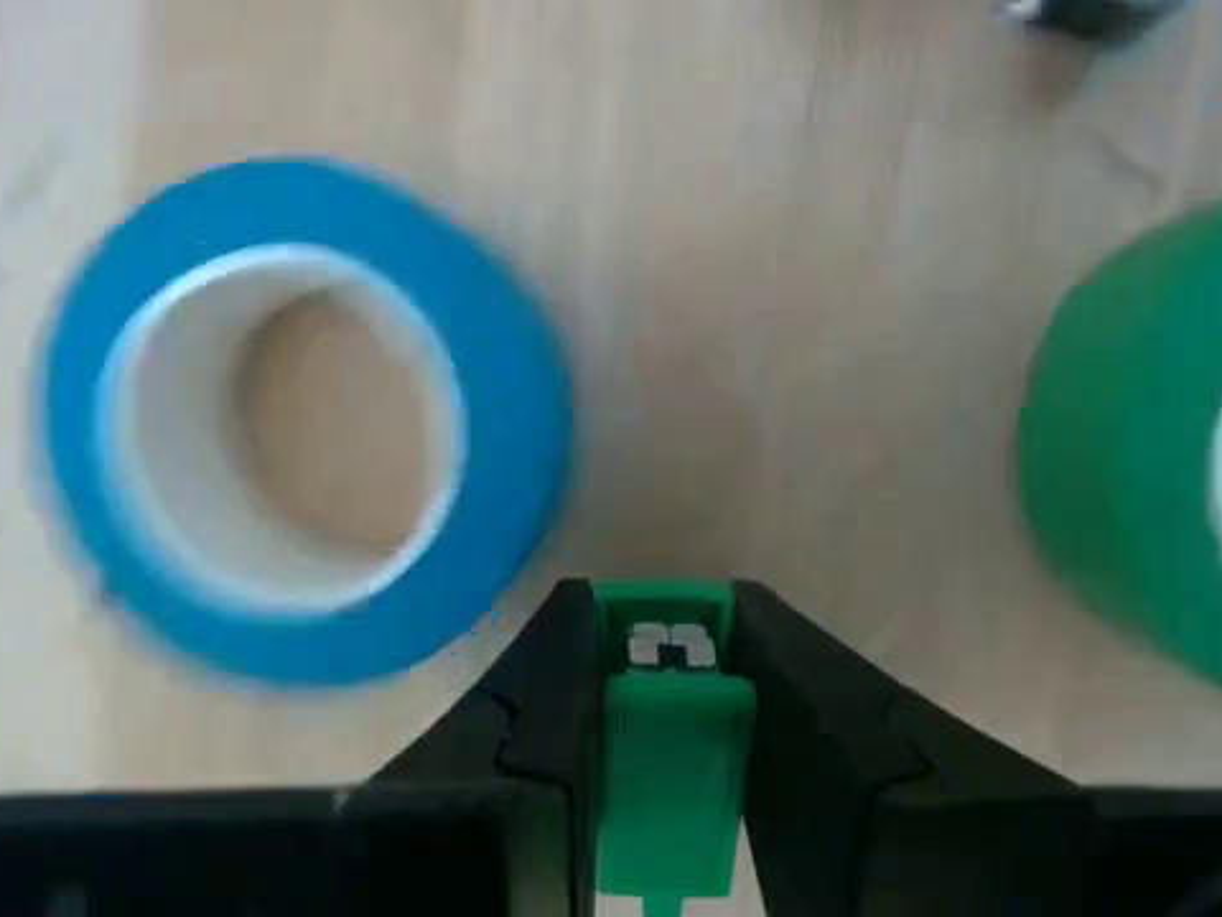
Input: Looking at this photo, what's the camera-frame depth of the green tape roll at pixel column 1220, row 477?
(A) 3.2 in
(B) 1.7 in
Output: (A) 3.2 in
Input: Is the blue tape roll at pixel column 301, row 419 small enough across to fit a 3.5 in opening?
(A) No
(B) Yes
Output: (B) Yes
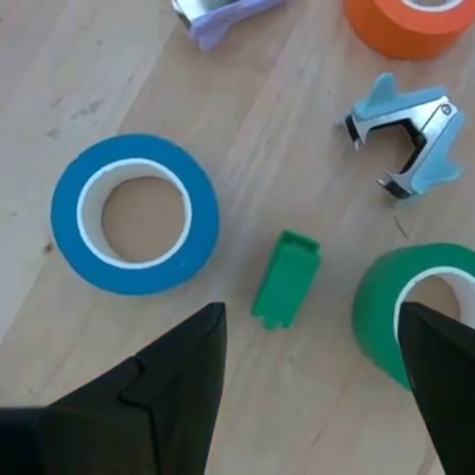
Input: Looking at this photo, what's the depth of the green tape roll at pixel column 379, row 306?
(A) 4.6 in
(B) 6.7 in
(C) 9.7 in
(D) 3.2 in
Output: (B) 6.7 in
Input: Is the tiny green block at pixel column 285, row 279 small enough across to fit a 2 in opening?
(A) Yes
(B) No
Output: (A) Yes
